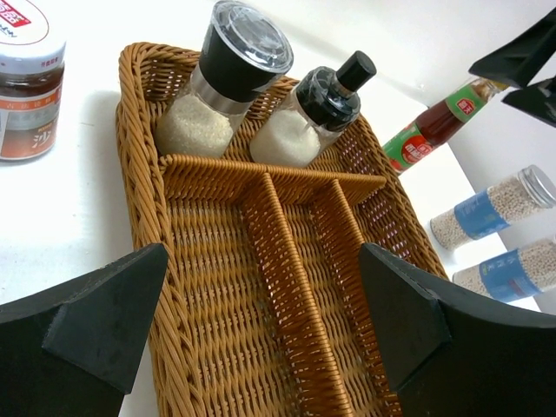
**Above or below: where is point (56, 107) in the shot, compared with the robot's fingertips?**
above

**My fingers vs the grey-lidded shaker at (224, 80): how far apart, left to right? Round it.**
3 cm to the left

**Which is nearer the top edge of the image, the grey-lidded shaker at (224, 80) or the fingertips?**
the grey-lidded shaker at (224, 80)

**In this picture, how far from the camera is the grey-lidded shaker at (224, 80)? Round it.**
23 cm

